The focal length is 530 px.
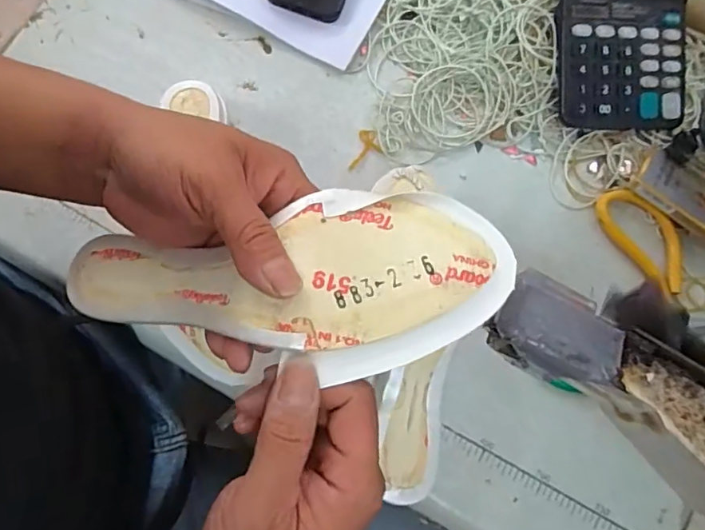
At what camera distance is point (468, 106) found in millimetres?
491

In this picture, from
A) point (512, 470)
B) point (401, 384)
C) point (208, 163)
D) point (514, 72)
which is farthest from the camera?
point (514, 72)

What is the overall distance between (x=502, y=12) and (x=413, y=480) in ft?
1.326

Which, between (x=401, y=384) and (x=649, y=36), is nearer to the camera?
(x=401, y=384)

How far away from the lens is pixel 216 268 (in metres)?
0.283

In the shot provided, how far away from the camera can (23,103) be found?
0.903 feet

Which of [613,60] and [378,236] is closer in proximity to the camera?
[378,236]

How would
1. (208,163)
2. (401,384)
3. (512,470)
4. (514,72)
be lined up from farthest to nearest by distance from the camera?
(514,72) → (512,470) → (401,384) → (208,163)

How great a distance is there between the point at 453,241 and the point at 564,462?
0.882 ft

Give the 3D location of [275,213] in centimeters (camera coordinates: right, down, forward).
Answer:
(-4.0, -2.7, 27.3)

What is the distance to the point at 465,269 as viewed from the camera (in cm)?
26.4

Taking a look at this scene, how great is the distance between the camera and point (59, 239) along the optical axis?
0.458m

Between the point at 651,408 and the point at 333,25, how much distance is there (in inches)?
15.88

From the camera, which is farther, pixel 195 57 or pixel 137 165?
pixel 195 57

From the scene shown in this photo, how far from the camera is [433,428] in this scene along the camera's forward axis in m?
0.398

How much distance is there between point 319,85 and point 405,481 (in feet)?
1.141

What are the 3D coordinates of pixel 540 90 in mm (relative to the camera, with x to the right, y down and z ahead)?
(169, -157, 485)

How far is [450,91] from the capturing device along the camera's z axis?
48.9 centimetres

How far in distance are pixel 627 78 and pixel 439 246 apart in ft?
1.062

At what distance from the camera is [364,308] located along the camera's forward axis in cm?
25.6

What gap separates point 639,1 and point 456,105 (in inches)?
6.89

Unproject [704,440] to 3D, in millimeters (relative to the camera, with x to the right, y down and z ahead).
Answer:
(170, 85, 270)

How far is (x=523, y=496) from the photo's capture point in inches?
17.10
